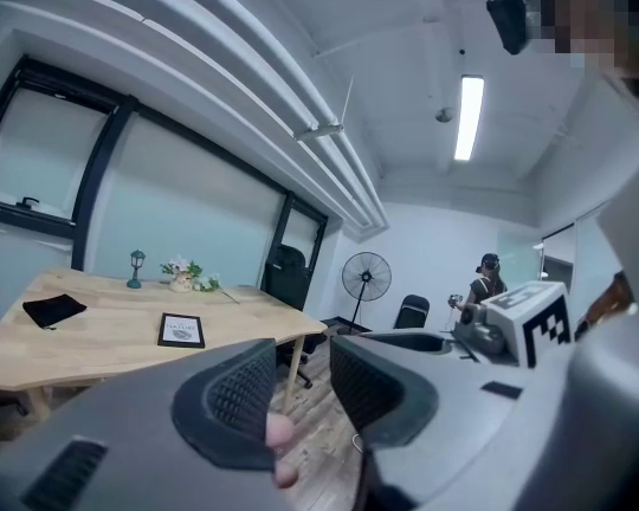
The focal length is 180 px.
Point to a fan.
[365, 278]

